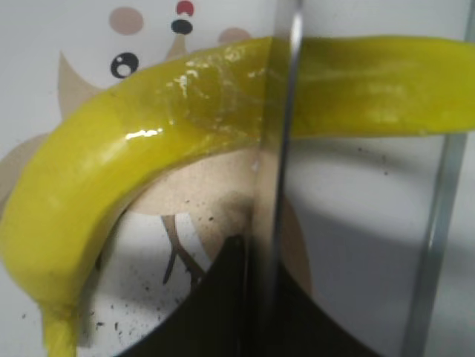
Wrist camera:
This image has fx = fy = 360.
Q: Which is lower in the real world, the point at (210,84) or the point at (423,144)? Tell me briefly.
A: Of the point at (210,84) and the point at (423,144), the point at (423,144) is lower.
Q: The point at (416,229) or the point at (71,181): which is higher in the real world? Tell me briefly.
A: Of the point at (416,229) and the point at (71,181), the point at (71,181) is higher.
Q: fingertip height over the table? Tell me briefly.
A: The tool tip's height over the table is 0.019 meters.
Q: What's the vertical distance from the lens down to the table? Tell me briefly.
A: The camera is 0.139 meters above the table.
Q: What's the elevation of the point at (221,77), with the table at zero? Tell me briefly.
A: Measured up from the table, the point at (221,77) is at 0.034 meters.
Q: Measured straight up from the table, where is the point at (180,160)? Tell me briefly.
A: The point at (180,160) is 0.027 meters above the table.
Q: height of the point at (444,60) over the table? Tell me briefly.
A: Relative to the table, the height of the point at (444,60) is 0.033 meters.
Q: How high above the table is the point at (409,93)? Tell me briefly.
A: Measured up from the table, the point at (409,93) is at 0.033 meters.
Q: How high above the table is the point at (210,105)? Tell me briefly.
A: Relative to the table, the height of the point at (210,105) is 0.034 meters.
